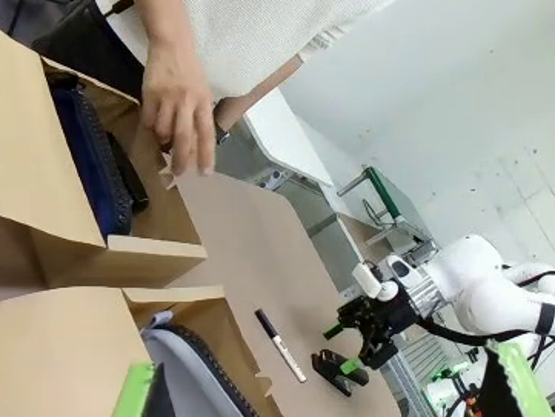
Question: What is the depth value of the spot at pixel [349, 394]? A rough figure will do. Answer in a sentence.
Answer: Its depth is about 1.0 m.

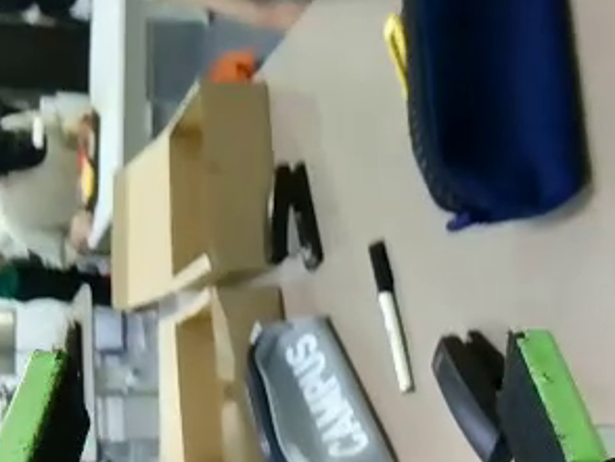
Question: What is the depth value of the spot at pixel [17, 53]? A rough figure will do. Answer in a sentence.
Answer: Its depth is about 6.1 m.

